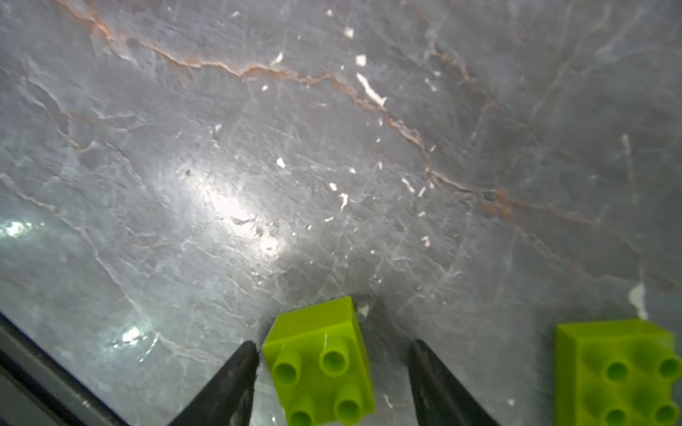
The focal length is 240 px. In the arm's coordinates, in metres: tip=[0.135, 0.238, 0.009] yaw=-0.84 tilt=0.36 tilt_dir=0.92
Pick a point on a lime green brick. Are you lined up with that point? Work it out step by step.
Lime green brick: pixel (321, 365)
Going straight down, the gripper lands at: (336, 348)
Offset right in the picture ≈ -0.003 m
Offset up in the picture ≈ 0.007 m (as if seen from straight overhead; perspective puts the point's pixel below the landing spot)
Picture right, in the arm's axes = (cos(yaw), sin(yaw)) = (cos(-0.84), sin(-0.84)) = (0.667, -0.745)
Picture up, in the arm's axes = (-sin(yaw), cos(yaw)) = (0.745, 0.667)
Move = offset right × picture right + offset up × picture up = -0.003 × (0.667, -0.745) + 0.007 × (0.745, 0.667) = (0.003, 0.007) m
Target = tip + move = (0.135, 0.238) + (0.003, 0.007) = (0.138, 0.245) m
Distance to move = √(0.003² + 0.007²) = 0.008 m
Lined up (within 0.02 m)? 0.008 < 0.02, so yes
